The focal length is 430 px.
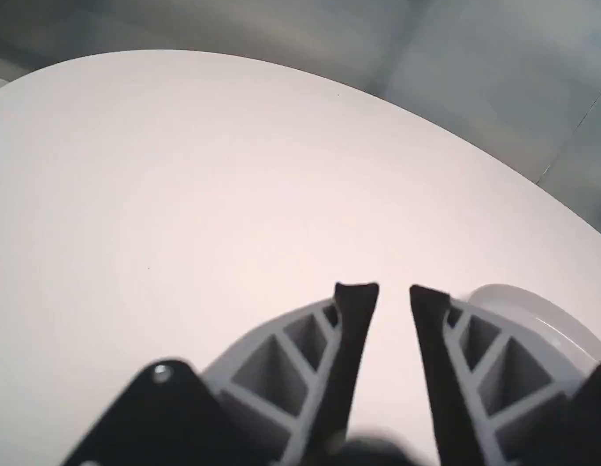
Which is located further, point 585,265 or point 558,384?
point 585,265

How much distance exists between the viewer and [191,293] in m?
0.27

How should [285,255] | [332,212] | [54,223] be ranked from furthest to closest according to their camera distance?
[332,212], [285,255], [54,223]

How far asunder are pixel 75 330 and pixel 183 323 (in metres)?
0.05

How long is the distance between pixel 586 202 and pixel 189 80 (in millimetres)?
1012

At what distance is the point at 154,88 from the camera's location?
1.436 feet

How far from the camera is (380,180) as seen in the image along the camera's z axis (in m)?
0.49

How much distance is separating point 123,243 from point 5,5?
0.83 metres

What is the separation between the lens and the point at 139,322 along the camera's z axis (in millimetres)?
238

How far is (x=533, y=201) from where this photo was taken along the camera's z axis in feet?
2.20

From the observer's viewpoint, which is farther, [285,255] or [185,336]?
[285,255]

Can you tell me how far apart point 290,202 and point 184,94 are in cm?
18.2

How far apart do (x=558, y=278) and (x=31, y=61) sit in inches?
40.59

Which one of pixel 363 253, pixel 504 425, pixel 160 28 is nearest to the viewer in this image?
pixel 504 425

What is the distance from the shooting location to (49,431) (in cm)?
17.9

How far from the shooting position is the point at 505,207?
584mm

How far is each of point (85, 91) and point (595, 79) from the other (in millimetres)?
961

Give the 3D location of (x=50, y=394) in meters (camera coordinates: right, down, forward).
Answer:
(-0.109, 0.070, 0.191)

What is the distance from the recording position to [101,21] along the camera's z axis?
81.2 cm

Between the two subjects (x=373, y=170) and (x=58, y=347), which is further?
(x=373, y=170)

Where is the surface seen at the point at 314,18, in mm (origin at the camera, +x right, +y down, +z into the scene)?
(15, -411, 792)

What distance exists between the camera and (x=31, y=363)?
198 millimetres

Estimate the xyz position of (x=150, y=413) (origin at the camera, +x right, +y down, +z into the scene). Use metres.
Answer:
(-0.026, 0.031, 0.078)
